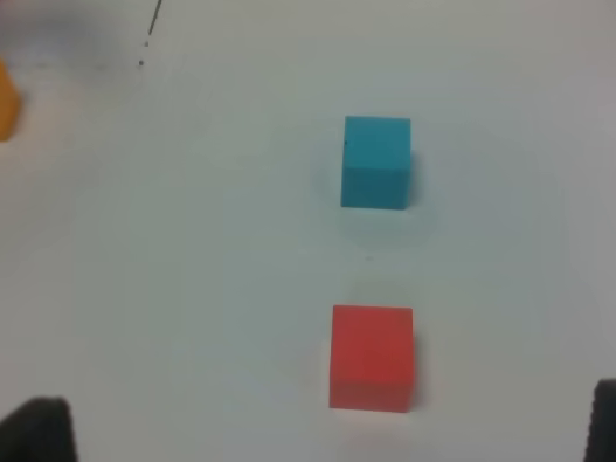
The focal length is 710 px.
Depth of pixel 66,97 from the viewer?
About 50 centimeters.
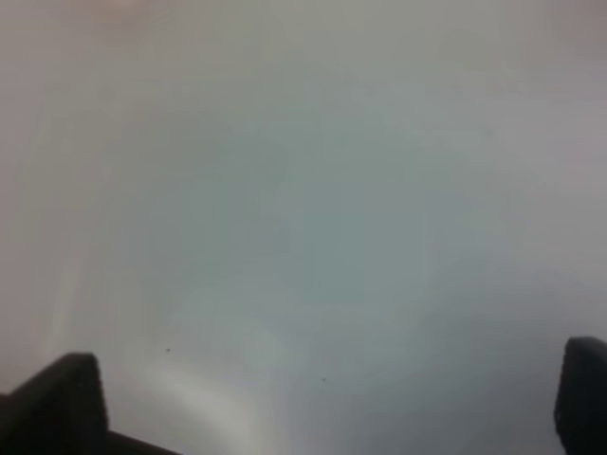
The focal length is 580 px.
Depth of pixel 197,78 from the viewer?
About 36 centimeters.
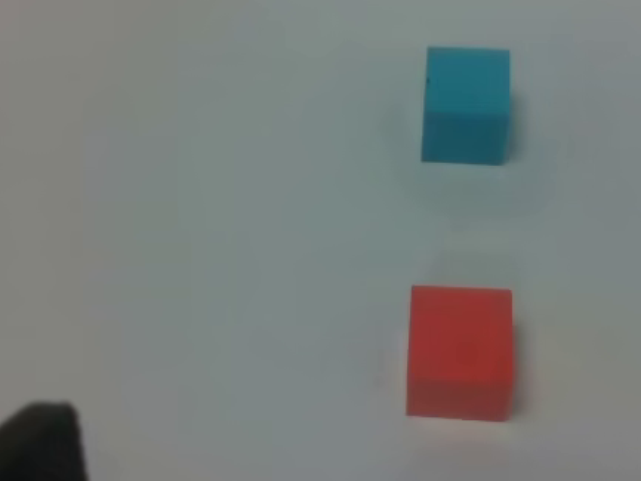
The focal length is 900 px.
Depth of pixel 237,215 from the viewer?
About 42 centimeters.
